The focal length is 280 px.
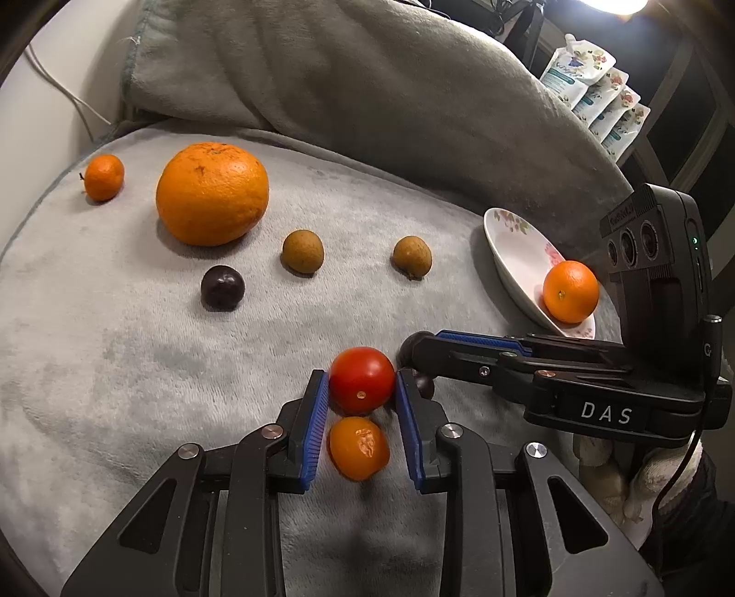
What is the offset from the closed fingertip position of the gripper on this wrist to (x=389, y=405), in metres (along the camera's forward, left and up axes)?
(0.006, -0.014, -0.016)

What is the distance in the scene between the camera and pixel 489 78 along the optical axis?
0.607 feet

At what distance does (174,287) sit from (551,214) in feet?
1.437

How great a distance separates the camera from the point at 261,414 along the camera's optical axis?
0.362ft

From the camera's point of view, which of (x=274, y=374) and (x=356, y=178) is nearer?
(x=274, y=374)

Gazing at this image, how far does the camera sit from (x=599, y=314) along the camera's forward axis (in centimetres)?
33.3

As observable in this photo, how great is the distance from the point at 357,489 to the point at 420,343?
0.077 meters

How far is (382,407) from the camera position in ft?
0.440

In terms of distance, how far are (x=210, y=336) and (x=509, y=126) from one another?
0.323m

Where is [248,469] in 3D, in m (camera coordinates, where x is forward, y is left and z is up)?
(0.061, 0.030, -0.043)

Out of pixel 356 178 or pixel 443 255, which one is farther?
pixel 356 178

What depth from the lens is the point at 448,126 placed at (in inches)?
9.14

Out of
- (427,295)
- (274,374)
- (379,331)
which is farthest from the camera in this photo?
(427,295)

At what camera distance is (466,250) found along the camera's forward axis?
251 mm

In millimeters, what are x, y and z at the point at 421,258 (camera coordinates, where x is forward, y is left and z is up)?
(189, -41, 32)

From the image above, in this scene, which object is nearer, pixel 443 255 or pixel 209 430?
pixel 209 430

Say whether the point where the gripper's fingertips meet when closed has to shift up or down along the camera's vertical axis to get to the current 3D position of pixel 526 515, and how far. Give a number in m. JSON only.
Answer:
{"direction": "down", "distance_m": 0.020}

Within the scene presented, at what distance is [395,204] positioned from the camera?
0.822ft

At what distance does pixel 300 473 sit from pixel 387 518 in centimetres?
6.6

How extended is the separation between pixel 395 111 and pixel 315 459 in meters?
0.280

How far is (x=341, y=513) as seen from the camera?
0.096 meters

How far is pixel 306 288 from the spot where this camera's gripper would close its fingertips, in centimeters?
6.3

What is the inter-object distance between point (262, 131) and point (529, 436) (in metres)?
0.359

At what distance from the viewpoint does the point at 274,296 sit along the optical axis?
0.151 meters

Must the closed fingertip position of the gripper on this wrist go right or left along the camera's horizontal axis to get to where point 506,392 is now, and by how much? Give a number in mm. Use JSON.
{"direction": "right", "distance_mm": 59}

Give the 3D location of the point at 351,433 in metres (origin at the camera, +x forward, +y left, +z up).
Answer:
(0.106, 0.004, -0.052)

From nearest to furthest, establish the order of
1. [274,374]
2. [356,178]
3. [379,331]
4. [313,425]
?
1. [313,425]
2. [274,374]
3. [379,331]
4. [356,178]
